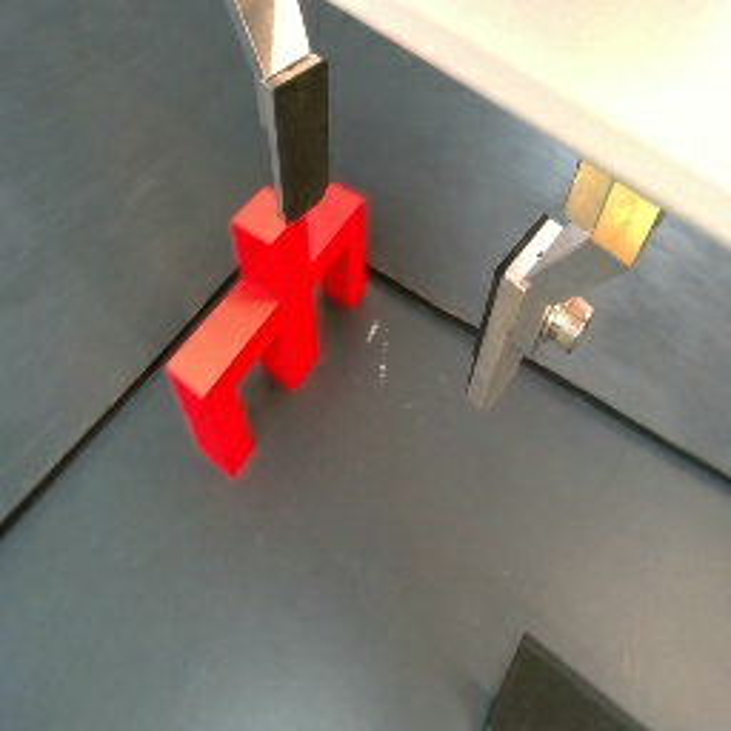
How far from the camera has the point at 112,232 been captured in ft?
1.029

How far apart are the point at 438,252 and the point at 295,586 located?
0.687ft

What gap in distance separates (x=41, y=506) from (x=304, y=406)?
17.2cm

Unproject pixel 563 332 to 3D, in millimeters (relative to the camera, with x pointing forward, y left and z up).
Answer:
(118, -55, 7)

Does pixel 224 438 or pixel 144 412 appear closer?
pixel 224 438

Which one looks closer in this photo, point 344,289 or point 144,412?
point 144,412

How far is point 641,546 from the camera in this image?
26.2cm

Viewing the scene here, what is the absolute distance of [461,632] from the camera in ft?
0.791

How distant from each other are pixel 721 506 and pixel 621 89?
0.299 metres

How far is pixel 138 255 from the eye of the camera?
0.323m

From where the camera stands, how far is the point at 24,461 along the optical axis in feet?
0.897

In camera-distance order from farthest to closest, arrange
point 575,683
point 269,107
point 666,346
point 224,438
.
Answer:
point 666,346
point 224,438
point 575,683
point 269,107

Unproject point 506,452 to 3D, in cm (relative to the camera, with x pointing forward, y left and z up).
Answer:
(29.4, -9.9, -4.1)

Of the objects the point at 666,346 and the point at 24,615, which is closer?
the point at 24,615

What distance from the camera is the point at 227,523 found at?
273mm

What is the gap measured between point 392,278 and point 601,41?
0.987 feet

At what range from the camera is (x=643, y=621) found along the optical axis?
0.794 ft

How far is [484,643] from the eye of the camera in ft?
0.782

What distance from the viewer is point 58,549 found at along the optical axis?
266 mm

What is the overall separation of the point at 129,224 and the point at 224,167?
8.7cm

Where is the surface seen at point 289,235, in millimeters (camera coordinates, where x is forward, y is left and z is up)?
(254, 38, 57)

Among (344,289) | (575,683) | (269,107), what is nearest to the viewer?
(269,107)

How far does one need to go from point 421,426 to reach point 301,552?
101 mm
